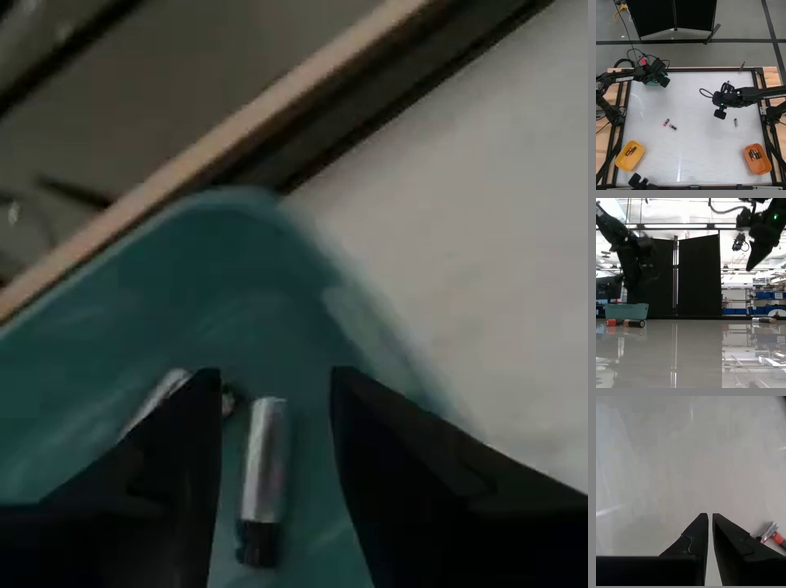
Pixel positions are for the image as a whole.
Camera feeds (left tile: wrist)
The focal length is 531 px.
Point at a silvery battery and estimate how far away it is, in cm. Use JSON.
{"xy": [262, 474], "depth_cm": 15.5}
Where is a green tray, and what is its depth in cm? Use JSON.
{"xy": [108, 359], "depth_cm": 17.4}
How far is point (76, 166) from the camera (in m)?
1.228
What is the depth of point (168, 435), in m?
0.075
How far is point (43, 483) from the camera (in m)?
0.182
